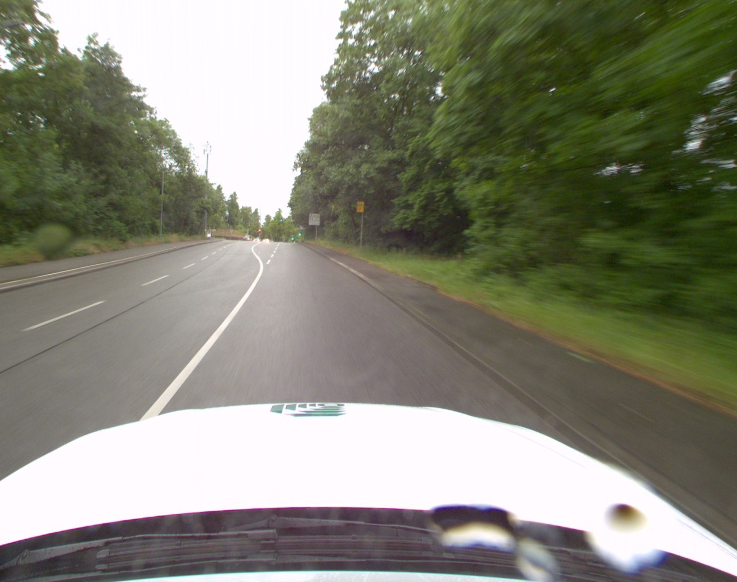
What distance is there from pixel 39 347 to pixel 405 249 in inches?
819

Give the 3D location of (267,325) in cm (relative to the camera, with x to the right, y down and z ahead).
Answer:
(-170, 55, 746)

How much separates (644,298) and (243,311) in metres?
6.74

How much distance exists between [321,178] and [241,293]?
1809 centimetres

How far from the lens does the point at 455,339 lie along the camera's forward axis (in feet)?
20.9

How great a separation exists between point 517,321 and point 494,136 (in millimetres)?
4288

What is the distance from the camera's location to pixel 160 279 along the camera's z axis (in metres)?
13.8

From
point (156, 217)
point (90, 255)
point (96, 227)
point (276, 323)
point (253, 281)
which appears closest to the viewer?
point (276, 323)

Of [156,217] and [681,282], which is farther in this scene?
[156,217]

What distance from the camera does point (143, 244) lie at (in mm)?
35468

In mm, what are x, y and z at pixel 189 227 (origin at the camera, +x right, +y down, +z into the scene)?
(-28410, -9742, 67675)

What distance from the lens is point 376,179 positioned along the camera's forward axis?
24.5m

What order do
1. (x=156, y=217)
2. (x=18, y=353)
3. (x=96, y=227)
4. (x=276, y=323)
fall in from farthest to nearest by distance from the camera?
(x=156, y=217) → (x=96, y=227) → (x=276, y=323) → (x=18, y=353)

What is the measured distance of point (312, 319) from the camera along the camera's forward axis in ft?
26.1

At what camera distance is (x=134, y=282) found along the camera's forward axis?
42.3ft

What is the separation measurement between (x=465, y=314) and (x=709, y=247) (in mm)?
3643

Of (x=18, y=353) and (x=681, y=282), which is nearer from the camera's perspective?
(x=18, y=353)

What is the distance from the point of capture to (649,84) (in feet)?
17.4

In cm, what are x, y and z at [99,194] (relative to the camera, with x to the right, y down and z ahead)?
(-1925, -669, 2939)

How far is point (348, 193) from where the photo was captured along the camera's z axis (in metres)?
25.4

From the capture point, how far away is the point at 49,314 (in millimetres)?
7901

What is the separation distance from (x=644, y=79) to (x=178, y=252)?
30.3m

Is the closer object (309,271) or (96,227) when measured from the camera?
(309,271)
